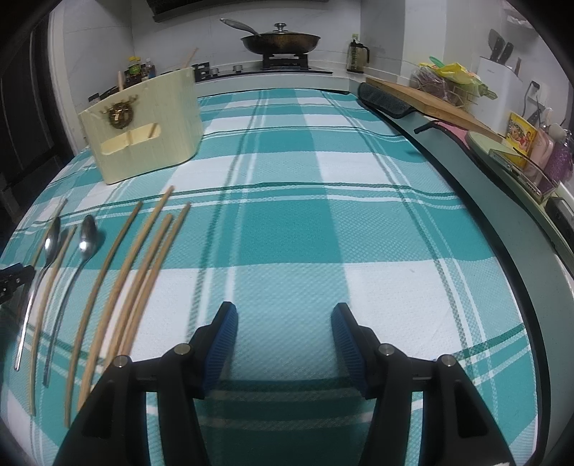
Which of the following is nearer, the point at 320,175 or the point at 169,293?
the point at 169,293

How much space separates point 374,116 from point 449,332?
0.46 metres

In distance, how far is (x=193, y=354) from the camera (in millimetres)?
73

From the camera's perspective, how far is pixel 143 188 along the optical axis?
227 millimetres

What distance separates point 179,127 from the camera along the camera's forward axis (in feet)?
0.73

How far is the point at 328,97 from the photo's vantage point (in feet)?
1.61

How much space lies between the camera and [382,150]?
0.27 m

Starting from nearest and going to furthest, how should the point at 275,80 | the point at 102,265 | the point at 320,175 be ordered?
the point at 102,265, the point at 320,175, the point at 275,80

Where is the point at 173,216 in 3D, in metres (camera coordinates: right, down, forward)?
(-0.104, -0.030, 0.189)

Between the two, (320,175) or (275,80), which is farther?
(275,80)

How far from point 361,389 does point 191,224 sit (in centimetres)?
17.4

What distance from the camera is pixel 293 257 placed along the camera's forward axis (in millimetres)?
156

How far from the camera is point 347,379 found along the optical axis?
0.333 ft

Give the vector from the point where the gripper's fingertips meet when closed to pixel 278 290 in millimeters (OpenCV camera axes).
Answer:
(-4, -9, 10)

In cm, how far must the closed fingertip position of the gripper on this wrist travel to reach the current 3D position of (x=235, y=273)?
4.3

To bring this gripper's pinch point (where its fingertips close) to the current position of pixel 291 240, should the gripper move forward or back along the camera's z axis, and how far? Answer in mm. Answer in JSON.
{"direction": "forward", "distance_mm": 37}

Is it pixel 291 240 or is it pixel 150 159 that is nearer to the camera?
pixel 291 240

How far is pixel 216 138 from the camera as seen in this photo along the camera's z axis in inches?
11.94

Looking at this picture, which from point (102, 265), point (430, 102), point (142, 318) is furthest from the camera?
point (430, 102)

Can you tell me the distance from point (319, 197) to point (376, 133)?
229mm

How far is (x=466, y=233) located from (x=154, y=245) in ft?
0.97

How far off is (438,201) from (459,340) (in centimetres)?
15.9

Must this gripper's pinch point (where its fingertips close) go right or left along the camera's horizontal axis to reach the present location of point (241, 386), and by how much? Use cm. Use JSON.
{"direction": "left", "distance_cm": 2.4}

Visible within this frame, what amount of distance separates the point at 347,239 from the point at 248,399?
5.11 inches

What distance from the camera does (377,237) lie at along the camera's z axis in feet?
0.54

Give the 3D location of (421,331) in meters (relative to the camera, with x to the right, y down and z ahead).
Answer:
(0.088, 0.053, 0.114)

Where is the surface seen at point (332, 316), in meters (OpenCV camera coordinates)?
(0.029, 0.041, 0.125)
